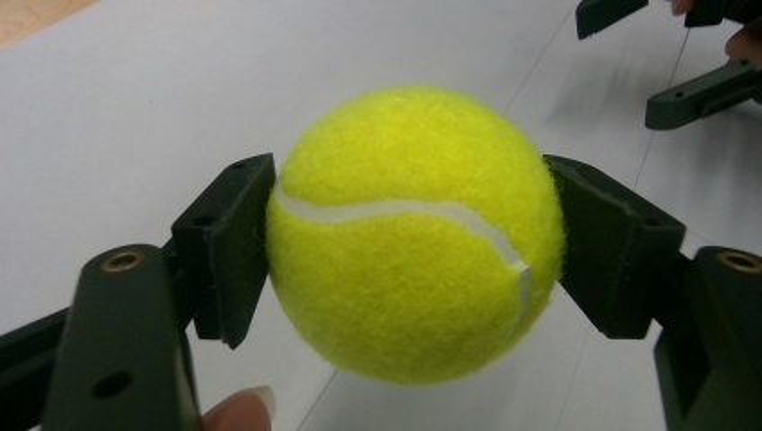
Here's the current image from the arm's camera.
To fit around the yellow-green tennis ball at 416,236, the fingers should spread 7 centimeters.
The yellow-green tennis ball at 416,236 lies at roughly 7 centimeters from the camera.
